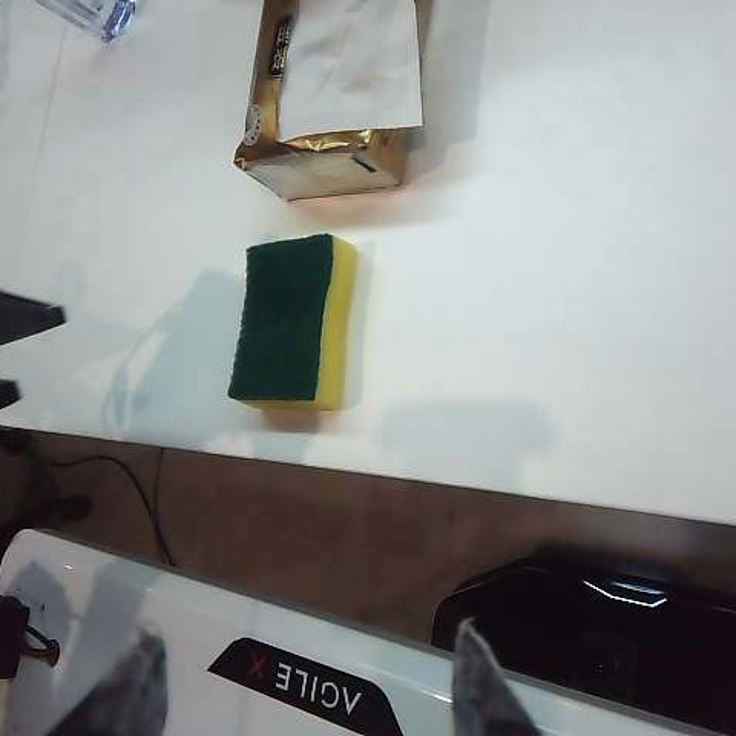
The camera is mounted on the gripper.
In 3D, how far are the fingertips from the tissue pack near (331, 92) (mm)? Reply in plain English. Straight-line range from the fingertips to the tissue pack near (331, 92): 361 millimetres.
